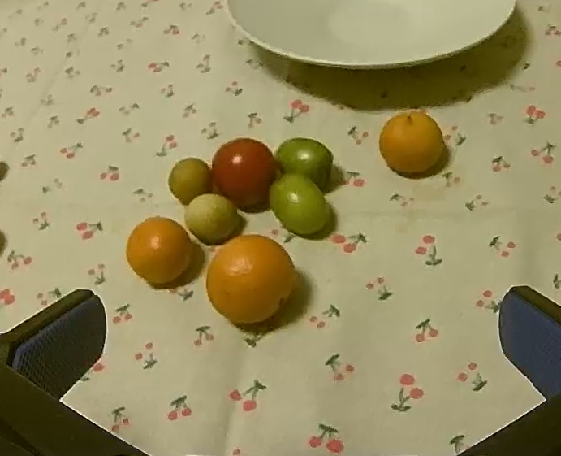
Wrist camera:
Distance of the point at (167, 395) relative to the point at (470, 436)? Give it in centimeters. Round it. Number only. 14
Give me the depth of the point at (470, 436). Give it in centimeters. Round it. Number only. 24
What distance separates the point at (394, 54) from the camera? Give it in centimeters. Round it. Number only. 40
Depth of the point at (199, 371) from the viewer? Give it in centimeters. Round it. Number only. 28
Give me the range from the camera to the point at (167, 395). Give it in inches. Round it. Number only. 11
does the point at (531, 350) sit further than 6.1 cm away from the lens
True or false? True.
